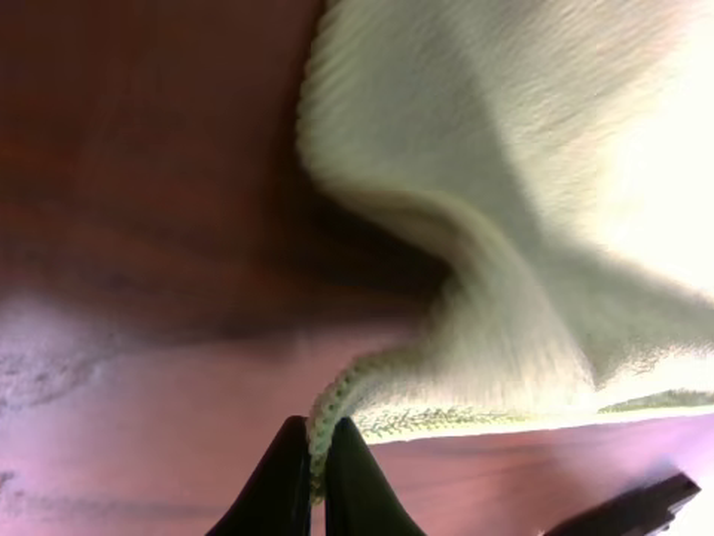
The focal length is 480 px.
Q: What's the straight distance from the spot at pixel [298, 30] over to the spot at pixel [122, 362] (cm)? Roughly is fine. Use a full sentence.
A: A straight line from the spot at pixel [298, 30] to the spot at pixel [122, 362] would be 6 centimeters long.
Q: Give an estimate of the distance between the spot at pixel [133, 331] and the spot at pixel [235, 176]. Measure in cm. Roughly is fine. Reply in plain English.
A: Straight-line distance, the spot at pixel [133, 331] to the spot at pixel [235, 176]: 3 centimeters.
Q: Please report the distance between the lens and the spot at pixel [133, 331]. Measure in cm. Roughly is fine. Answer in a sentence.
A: The distance between the camera and the spot at pixel [133, 331] comes out to 8 centimeters.
